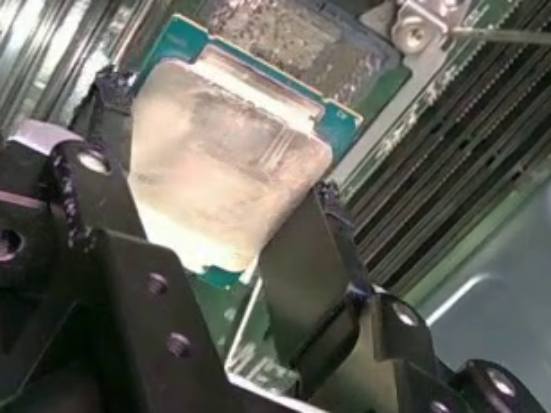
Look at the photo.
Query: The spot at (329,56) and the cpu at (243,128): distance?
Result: Roughly 5.5 cm
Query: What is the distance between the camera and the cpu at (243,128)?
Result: Roughly 14.3 cm
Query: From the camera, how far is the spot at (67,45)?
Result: Roughly 17.9 cm
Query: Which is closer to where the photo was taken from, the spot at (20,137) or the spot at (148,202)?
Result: The spot at (20,137)
